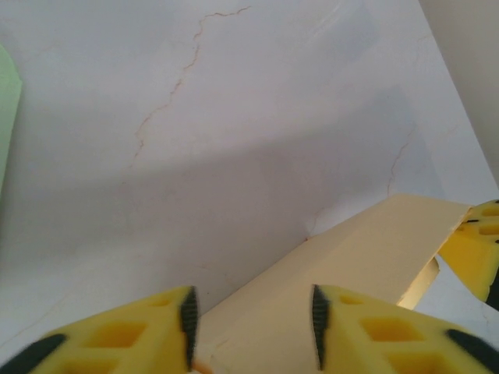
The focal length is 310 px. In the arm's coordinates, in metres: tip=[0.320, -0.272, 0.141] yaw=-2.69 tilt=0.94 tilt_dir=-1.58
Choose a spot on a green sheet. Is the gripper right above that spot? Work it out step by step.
Green sheet: at (11, 83)
Where the gripper would land: (153, 302)
Offset right in the image ~ -0.100 m
Offset up in the image ~ 0.126 m
Image right, in the arm's axes = (cos(yaw), sin(yaw)) = (cos(-2.69), sin(-2.69)) = (-0.900, -0.436)
Image up, in the arm's axes = (-sin(yaw), cos(yaw)) = (0.436, -0.900)
Move = offset right * image right + offset up * image up = -0.100 * (-0.900, -0.436) + 0.126 * (0.436, -0.900) = (0.145, -0.070) m
New position = tip + move = (0.320, -0.272) + (0.145, -0.070) = (0.465, -0.342) m
Length of the move = sqrt(0.145**2 + (-0.070)**2) = 0.161 m
Lined up (within 0.02 m)? 0.161 >= 0.02, so no
